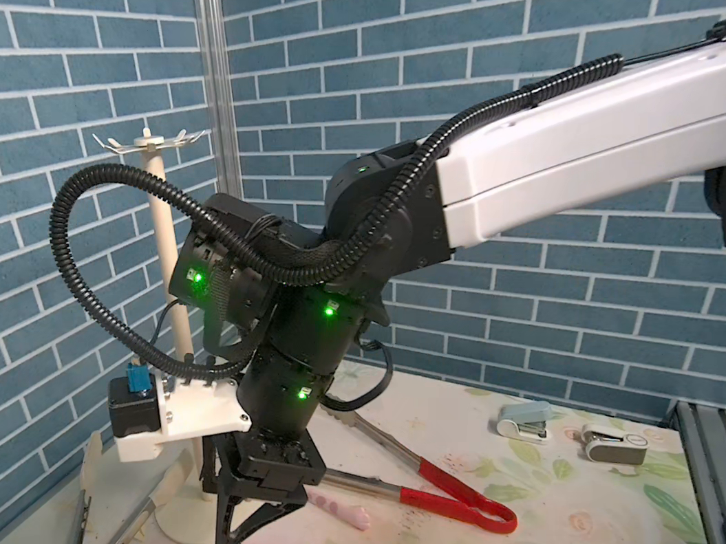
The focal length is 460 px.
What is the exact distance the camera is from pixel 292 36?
766mm

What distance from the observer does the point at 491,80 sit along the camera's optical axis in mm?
707

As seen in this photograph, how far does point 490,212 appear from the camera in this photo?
26.8 centimetres

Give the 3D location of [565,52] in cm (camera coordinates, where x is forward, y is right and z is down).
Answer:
(67.4, 24.3, -25.5)

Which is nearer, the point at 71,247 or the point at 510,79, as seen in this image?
the point at 71,247

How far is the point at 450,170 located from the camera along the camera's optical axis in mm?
259

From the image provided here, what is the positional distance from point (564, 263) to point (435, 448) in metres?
0.319

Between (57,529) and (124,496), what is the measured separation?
84 mm

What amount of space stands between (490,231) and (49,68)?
1.823ft

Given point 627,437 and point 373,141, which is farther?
point 373,141

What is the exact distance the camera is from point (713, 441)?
0.695 meters

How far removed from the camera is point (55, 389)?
55.9cm

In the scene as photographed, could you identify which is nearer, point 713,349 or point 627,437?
point 627,437

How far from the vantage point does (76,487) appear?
53.6cm

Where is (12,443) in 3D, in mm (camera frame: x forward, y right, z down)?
(503, -451, 206)

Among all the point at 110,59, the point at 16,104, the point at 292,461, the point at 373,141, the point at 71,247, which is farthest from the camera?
the point at 373,141

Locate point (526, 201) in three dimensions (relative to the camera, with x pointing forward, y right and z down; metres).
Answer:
(0.270, 0.082, -0.033)

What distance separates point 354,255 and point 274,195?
64.6 centimetres

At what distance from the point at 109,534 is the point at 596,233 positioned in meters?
0.742

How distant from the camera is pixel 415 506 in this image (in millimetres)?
553

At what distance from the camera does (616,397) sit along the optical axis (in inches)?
31.39

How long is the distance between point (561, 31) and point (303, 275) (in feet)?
1.850

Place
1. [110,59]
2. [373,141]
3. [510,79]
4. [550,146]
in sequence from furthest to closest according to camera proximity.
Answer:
1. [373,141]
2. [510,79]
3. [110,59]
4. [550,146]
